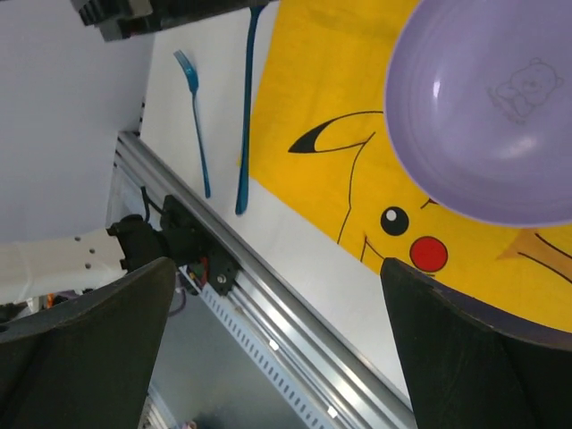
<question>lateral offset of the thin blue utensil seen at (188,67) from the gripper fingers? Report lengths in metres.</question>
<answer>left by 0.136m</answer>
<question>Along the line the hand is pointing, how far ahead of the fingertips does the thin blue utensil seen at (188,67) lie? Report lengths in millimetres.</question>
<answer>409mm</answer>
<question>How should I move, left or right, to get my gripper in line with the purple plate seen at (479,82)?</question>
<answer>right</answer>
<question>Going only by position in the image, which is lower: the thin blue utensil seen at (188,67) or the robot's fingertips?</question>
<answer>the robot's fingertips</answer>
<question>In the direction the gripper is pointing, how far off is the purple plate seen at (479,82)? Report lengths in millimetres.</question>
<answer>171mm</answer>
